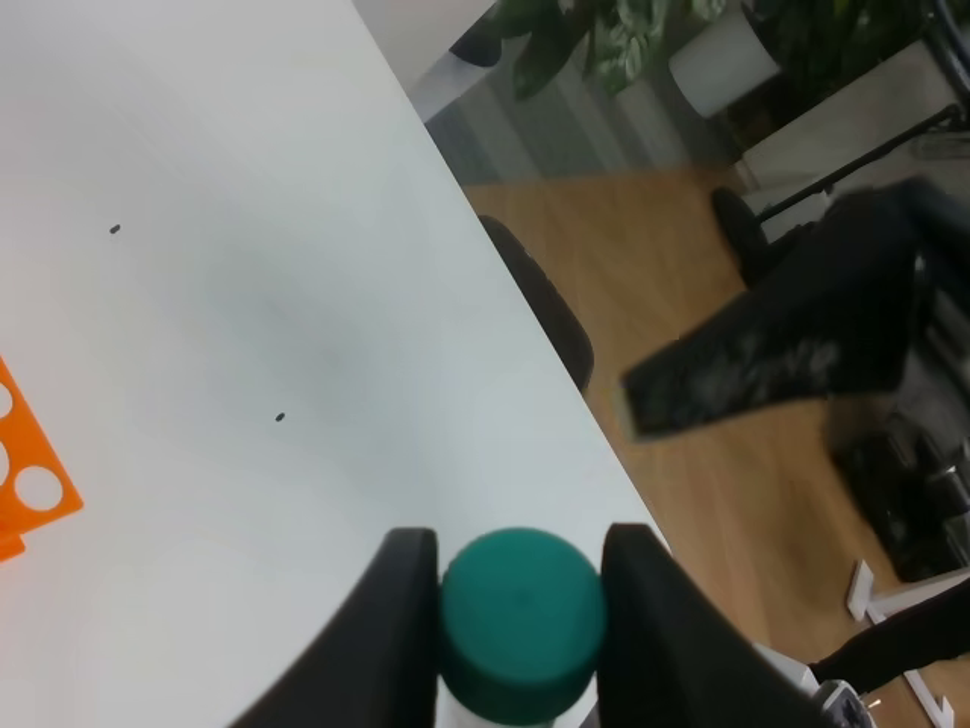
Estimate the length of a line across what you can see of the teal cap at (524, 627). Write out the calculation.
Physical size ~ 1.9 cm
Opposite edges: (441, 627), (603, 627)
Size in pixels = 603 - 441 = 162 px
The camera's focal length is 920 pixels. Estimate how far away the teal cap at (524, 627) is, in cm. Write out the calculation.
Distance = focal length * physical size / size in pixels = 920 * 1.9 / 162 = 10.8 cm
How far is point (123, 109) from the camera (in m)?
0.514
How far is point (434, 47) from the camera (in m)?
1.047
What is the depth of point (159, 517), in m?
0.412
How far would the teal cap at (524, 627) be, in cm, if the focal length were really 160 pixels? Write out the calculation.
Distance = focal length * physical size / size in pixels = 160 * 1.9 / 162 = 1.9 cm
